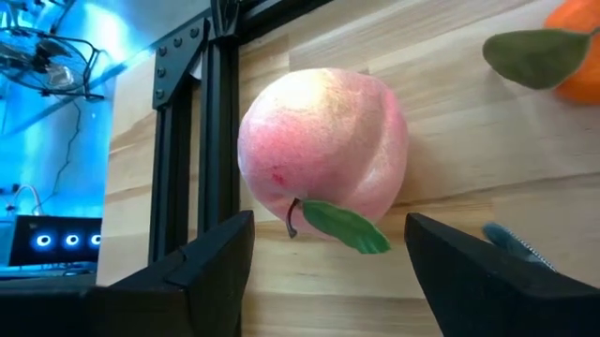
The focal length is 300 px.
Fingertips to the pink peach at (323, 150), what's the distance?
2.7 centimeters
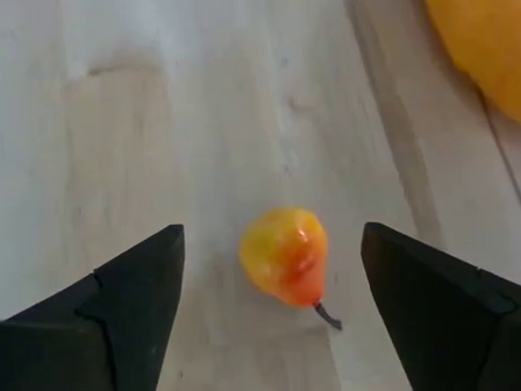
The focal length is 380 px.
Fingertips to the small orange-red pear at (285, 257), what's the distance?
1.4 centimeters
